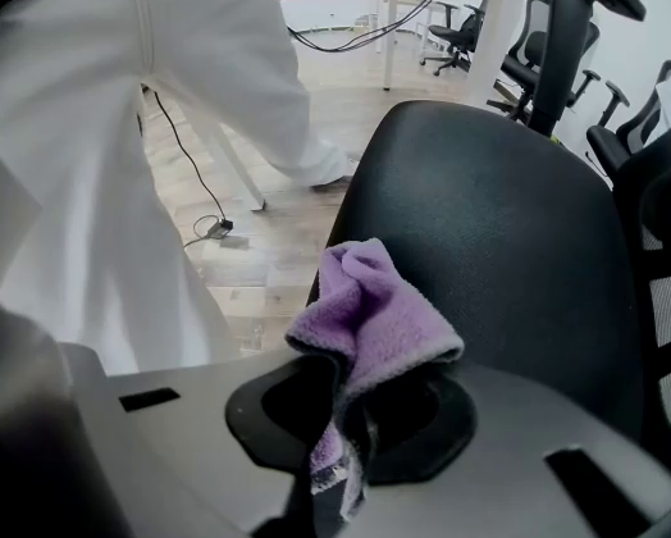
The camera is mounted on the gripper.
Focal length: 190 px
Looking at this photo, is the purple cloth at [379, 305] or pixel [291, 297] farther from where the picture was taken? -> pixel [291, 297]
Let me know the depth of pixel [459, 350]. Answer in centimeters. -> 7 cm
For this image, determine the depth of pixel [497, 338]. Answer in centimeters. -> 11 cm
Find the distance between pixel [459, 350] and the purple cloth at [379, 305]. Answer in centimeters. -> 4 cm
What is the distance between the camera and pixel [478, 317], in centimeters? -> 12 cm
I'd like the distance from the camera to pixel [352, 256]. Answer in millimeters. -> 119 mm
